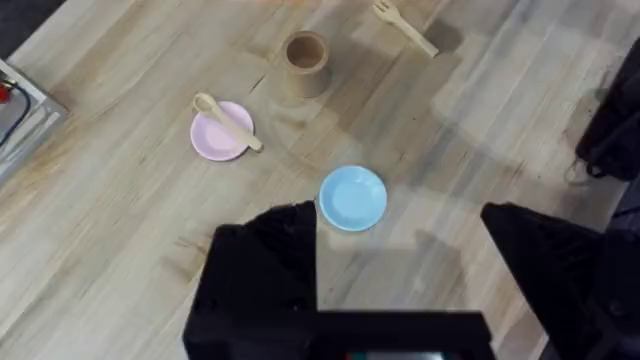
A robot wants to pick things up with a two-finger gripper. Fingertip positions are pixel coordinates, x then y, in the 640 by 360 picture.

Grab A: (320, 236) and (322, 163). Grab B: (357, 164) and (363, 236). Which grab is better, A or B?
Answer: B

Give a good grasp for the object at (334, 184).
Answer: [[315, 190], [388, 210]]

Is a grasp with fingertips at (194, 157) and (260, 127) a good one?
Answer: Yes

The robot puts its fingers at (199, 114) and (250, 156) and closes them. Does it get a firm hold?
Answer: No

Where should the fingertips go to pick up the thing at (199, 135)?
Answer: [[191, 149], [251, 110]]

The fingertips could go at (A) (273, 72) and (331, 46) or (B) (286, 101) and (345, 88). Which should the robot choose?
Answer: A

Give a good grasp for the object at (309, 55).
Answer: [[275, 69], [336, 62]]

